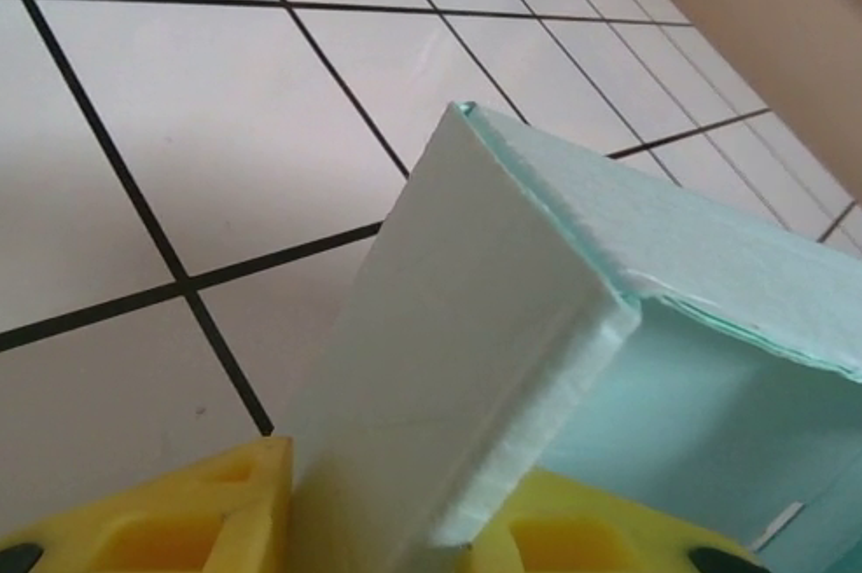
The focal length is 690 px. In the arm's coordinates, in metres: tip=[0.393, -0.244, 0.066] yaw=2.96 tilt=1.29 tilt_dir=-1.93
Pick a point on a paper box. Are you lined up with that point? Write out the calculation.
Paper box: at (497, 325)
Where the gripper would land if lowered straight down: (363, 475)
Offset right in the image ≈ -0.008 m (measured in the arm's xy plane; from this camera angle, the point appears right of the landing spot)
Offset up in the image ≈ -0.001 m
Image right, in the arm's axes = (cos(yaw), sin(yaw)) = (cos(2.96), sin(2.96)) = (-0.984, 0.181)
Image up, in the arm's axes = (-sin(yaw), cos(yaw)) = (-0.181, -0.984)
Move = offset right * image right + offset up * image up = -0.008 * (-0.984, 0.181) + (-0.001) * (-0.181, -0.984) = (0.008, 0.000) m
Goal = tip + move = (0.393, -0.244) + (0.008, 0.000) = (0.401, -0.244) m
Length of the move = sqrt(0.008^2 + 0.000^2) = 0.008 m
Lined up (within 0.02 m)? 0.008 < 0.02, so yes
